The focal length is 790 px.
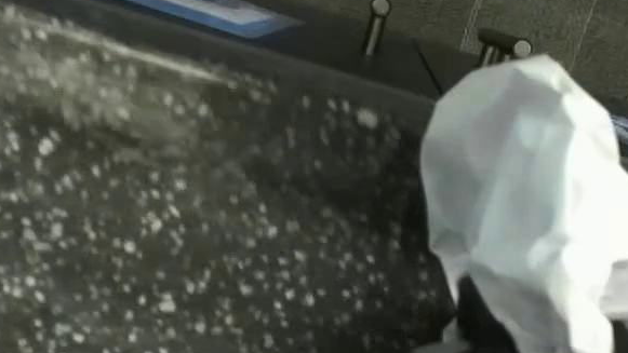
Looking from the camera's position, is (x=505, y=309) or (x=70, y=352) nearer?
(x=505, y=309)

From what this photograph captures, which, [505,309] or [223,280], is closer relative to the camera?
[505,309]

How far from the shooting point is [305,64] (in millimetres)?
190

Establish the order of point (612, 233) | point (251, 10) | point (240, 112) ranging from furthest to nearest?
point (251, 10) → point (240, 112) → point (612, 233)

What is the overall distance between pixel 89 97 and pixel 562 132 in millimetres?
97

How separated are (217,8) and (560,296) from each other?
0.36m

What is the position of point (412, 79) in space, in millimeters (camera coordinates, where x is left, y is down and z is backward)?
(-49, -48, -389)

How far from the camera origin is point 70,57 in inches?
6.72

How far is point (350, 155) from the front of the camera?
0.17 metres

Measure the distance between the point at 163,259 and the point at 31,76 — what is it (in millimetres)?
47

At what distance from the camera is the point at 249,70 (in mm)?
170

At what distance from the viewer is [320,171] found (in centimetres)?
17.1

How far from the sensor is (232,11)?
1.488 feet

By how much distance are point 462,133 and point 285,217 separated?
0.04 metres

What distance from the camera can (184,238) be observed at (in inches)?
6.98

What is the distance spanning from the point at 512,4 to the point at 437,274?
0.85 metres

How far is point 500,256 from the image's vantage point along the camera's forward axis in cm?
13.7

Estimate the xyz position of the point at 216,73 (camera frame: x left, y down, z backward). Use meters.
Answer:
(0.020, -0.021, -0.169)

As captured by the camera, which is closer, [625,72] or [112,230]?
[112,230]

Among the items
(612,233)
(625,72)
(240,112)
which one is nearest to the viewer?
(612,233)

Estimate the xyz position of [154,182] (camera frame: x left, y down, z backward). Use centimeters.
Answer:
(3.4, 0.2, -17.5)

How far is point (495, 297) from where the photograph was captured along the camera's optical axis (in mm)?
137
